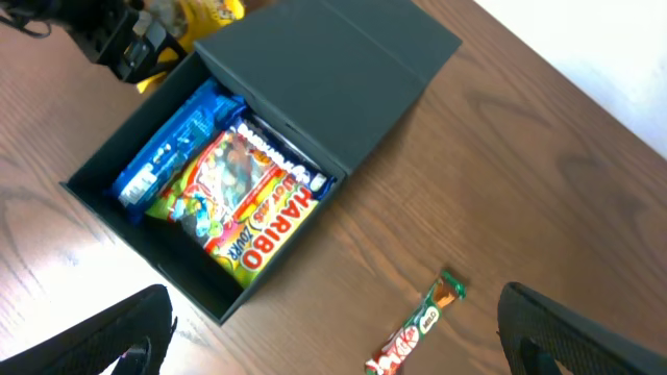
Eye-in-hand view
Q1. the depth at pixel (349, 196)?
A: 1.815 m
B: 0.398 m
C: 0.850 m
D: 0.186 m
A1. B

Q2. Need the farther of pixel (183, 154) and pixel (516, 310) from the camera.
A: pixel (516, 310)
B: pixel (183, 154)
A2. B

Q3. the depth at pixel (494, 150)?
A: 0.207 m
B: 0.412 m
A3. B

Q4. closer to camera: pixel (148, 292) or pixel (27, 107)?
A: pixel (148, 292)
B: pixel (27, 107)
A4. A

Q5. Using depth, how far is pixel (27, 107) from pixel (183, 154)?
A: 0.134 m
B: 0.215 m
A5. B

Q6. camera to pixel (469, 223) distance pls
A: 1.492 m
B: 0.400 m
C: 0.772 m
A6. B

